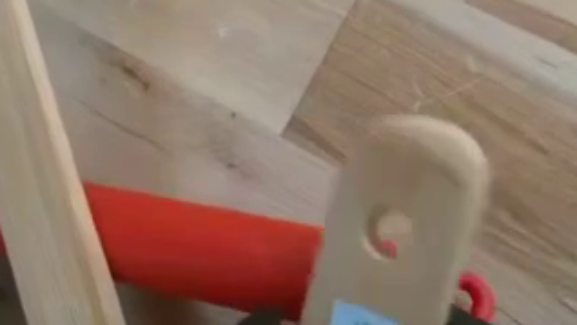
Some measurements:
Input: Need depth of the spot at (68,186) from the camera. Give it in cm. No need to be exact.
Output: 12 centimeters
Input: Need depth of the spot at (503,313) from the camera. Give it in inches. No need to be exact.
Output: 5 inches
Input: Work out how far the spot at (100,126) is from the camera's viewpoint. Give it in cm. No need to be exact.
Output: 15 centimeters
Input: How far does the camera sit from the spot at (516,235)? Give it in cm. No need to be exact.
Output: 12 centimeters
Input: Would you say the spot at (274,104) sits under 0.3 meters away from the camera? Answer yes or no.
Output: Yes
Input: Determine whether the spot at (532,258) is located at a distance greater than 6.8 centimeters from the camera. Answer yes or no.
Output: Yes
